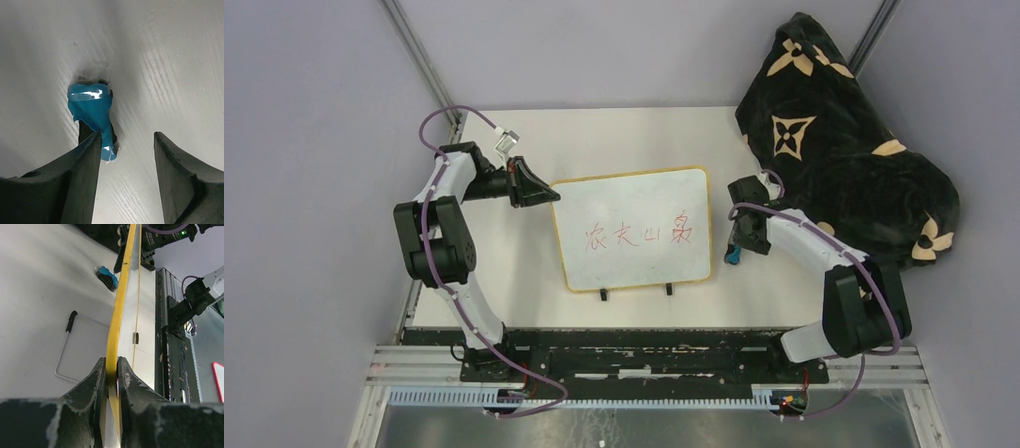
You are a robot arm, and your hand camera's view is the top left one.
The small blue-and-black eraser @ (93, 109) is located 3.4 cm from the end effector's fingertips.
